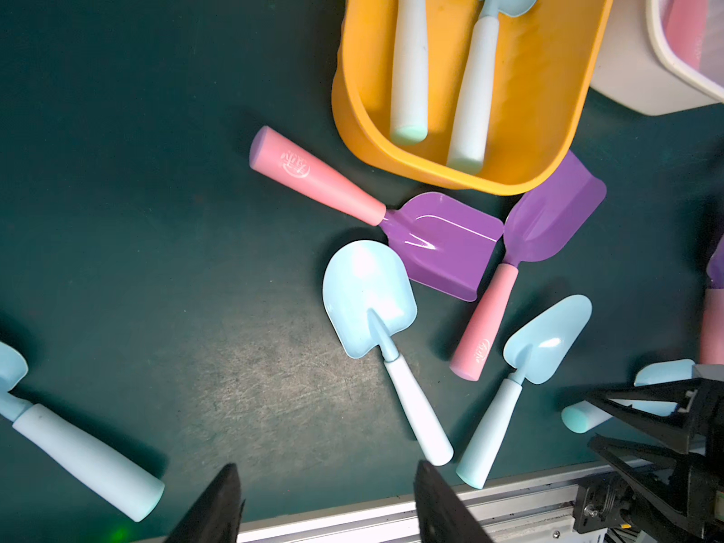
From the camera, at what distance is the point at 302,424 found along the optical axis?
25.4cm

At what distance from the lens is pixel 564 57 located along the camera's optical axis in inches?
9.07

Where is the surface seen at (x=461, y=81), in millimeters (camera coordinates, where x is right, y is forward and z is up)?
(76, 257, 140)

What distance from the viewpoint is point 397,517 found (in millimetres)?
310

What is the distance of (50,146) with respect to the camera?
0.544ft

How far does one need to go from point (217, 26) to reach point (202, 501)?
0.785 ft

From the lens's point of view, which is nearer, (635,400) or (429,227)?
(429,227)

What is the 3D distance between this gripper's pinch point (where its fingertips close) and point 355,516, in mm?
263

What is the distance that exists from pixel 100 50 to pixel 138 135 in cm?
4.6

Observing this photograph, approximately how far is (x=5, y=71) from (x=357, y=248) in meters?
0.230

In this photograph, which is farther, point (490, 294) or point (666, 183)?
point (666, 183)

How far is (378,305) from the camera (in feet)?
0.819

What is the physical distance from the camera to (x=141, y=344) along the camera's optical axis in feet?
0.653

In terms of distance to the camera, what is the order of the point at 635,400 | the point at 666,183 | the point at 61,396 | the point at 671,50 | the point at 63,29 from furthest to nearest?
the point at 666,183 → the point at 635,400 → the point at 671,50 → the point at 61,396 → the point at 63,29

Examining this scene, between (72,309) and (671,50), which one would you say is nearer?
(72,309)

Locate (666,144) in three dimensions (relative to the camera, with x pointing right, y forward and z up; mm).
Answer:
(306, 352, 120)

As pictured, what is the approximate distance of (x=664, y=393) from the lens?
0.956 ft

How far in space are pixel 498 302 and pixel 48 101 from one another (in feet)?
1.145

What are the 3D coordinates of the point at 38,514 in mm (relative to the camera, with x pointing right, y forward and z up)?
(-238, 189, -167)

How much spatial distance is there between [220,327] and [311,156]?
133 mm

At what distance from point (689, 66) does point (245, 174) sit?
1.072ft

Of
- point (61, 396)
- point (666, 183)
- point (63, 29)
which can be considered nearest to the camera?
point (63, 29)

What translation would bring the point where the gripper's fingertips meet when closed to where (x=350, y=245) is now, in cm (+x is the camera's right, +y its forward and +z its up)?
(0.0, 13.7, 7.2)

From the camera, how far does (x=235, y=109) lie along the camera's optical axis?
0.200 m

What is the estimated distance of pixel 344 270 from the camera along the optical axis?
23.1 cm

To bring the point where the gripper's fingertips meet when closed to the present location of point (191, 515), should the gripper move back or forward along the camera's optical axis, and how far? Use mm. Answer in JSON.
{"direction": "back", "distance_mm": 28}

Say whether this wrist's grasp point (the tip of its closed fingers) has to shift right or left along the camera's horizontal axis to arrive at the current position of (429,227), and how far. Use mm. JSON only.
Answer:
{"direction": "right", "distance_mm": 64}
